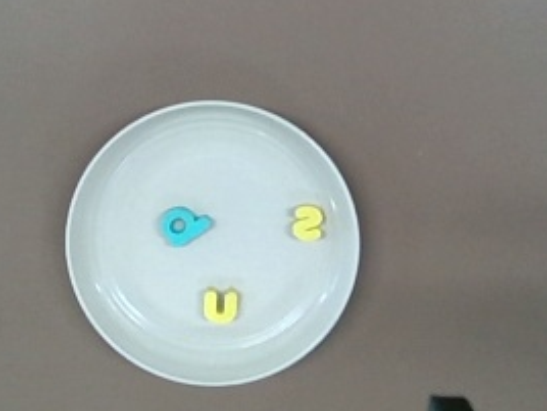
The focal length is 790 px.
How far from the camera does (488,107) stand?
1.760 feet

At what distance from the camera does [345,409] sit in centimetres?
58.8

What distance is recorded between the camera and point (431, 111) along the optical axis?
537 mm

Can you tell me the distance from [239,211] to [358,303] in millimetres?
107

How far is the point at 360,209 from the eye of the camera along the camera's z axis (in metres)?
0.553

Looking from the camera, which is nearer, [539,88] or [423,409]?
[539,88]

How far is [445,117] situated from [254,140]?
132 millimetres

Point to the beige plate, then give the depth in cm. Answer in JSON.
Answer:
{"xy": [117, 285], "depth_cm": 55.8}

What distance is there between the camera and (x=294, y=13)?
0.522 m

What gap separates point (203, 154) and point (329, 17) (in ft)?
0.413

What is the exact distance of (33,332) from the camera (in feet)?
1.891

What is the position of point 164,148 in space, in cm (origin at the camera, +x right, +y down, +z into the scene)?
(-7.4, -4.0, 53.6)

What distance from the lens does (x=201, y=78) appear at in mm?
533

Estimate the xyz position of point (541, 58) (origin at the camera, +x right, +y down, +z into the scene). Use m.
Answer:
(0.181, -0.100, 0.529)

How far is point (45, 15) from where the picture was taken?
1.717ft

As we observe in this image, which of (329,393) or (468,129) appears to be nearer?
(468,129)

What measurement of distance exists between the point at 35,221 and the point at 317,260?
0.655 ft
